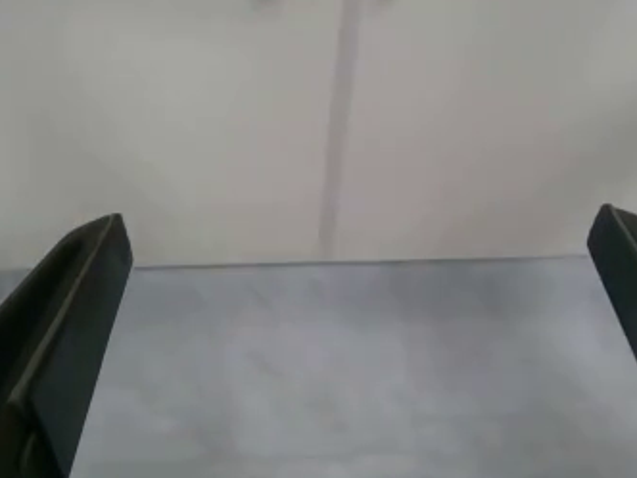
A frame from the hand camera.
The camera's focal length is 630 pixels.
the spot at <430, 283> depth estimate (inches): 32.3
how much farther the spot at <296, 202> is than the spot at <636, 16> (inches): 7.5
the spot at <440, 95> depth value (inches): 18.1
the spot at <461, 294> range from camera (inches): 32.2
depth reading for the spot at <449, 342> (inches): 31.3
